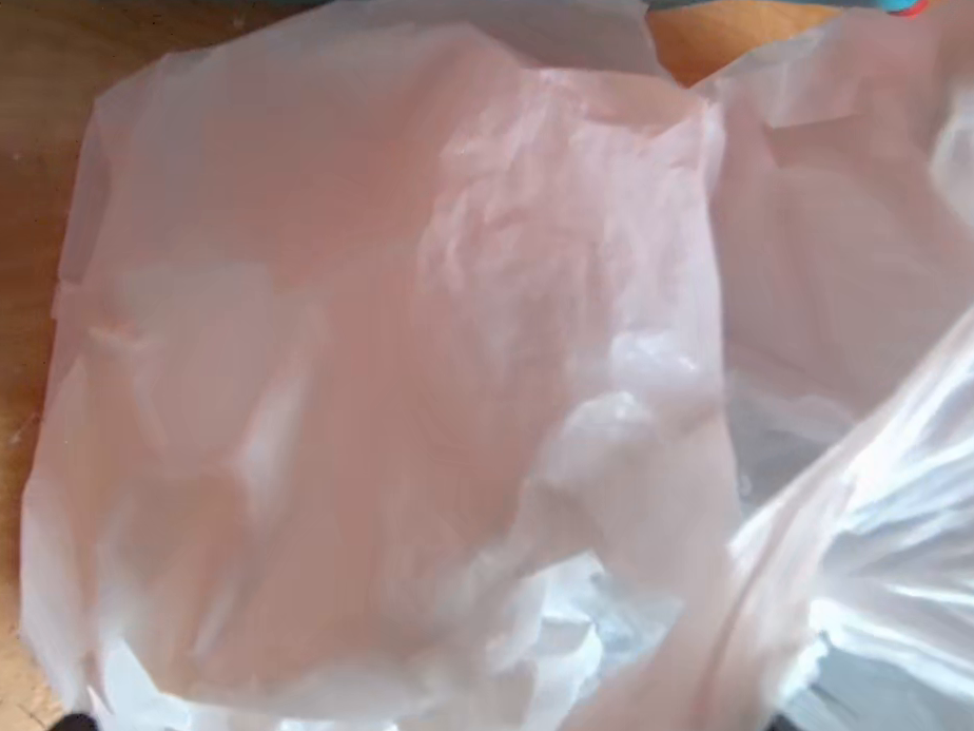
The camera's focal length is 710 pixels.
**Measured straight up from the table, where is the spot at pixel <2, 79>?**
around 0.0 centimeters

